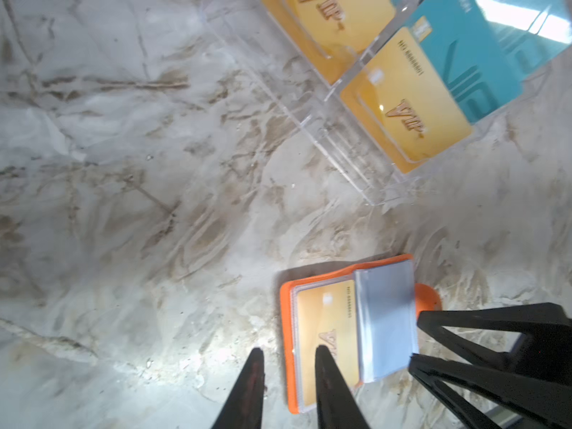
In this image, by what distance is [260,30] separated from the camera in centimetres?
19.1

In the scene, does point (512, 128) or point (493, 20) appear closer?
point (493, 20)

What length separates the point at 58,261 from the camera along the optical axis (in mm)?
141

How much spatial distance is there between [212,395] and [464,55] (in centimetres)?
27.7

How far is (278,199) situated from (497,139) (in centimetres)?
30.6

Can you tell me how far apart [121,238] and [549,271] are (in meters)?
0.541

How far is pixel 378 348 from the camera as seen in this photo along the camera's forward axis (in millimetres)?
214

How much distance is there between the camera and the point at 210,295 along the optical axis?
0.172 meters

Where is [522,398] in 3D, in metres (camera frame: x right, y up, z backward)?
(0.118, -0.085, -0.114)

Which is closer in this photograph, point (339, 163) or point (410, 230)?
point (339, 163)

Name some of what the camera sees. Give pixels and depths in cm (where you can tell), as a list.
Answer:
- acrylic stand (340, 148)
- gold credit card (321, 319): 18.9 cm

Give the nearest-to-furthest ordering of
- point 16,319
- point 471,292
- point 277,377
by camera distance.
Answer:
point 16,319, point 277,377, point 471,292

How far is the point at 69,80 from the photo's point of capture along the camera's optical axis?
147 millimetres

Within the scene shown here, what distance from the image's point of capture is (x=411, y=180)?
0.248 meters

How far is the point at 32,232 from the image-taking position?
13.8 cm

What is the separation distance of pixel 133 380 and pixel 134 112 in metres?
0.161

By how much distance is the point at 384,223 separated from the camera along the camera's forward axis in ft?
0.763

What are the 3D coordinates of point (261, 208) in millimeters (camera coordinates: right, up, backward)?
(-19, 4, -187)
